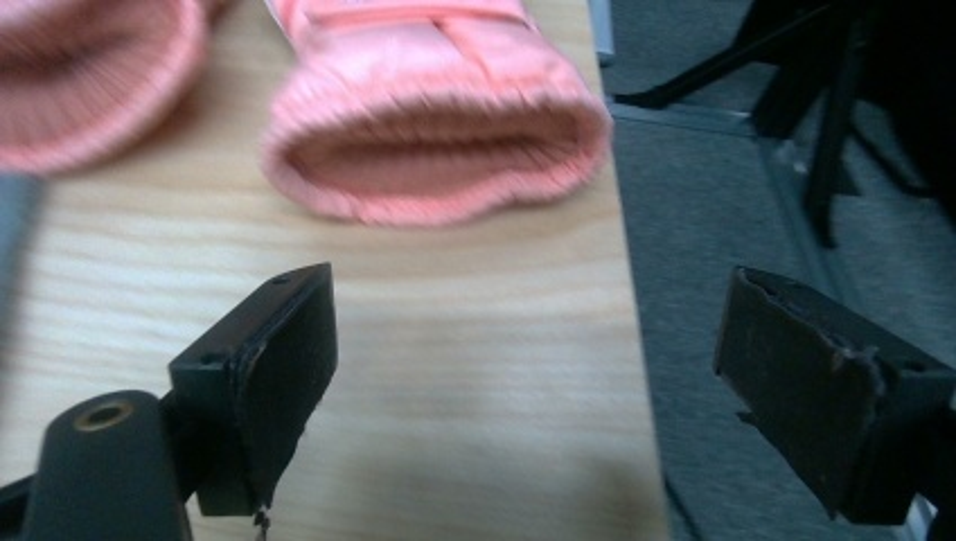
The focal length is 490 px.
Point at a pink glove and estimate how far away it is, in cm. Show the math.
Pixel: (443, 122)
Opposite edges: (273, 112), (607, 112)
Apparent span = 607 - 273 = 334 px
Actual span ≈ 8.9 cm
Depth = focal length × actual span / apparent span = 490 × 8.9 / 334 = 13.1 cm
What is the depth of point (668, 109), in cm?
119.6
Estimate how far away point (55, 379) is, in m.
0.12
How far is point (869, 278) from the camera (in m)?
0.95
